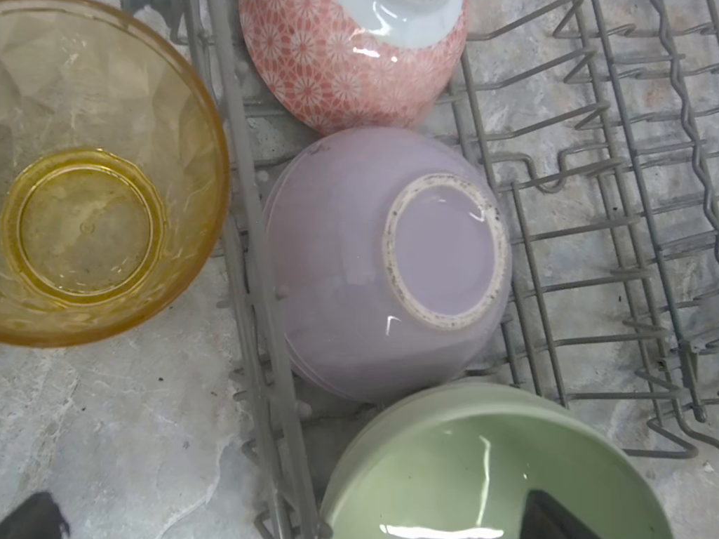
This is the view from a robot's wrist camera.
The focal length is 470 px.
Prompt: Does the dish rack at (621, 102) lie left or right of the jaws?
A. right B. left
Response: A

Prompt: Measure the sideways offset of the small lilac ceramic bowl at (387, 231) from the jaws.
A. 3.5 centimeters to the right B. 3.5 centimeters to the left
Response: A

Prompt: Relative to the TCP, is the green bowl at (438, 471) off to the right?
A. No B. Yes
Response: B

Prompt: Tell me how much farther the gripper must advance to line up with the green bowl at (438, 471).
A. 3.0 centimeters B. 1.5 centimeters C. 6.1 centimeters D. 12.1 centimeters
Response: C

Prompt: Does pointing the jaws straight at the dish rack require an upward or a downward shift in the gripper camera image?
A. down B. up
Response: B

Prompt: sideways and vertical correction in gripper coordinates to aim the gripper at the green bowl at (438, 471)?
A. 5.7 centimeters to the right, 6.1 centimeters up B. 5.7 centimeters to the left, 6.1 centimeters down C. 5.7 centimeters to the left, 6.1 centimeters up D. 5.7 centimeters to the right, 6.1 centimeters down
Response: D

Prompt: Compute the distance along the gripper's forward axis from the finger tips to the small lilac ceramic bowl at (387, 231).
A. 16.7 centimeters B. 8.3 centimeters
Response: B

